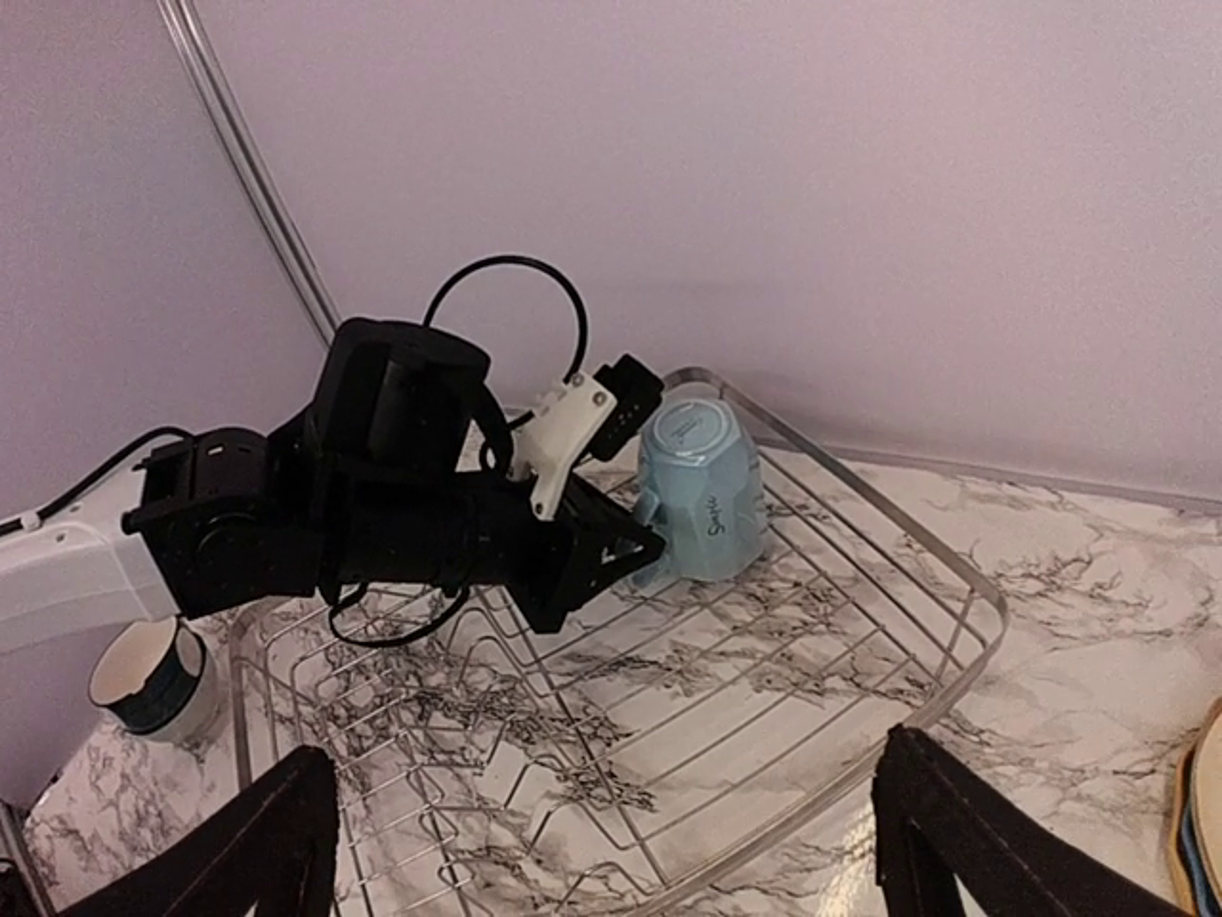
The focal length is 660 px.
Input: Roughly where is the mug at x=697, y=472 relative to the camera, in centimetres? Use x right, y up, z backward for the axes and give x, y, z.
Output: (6.2, -1.2, -39.7)
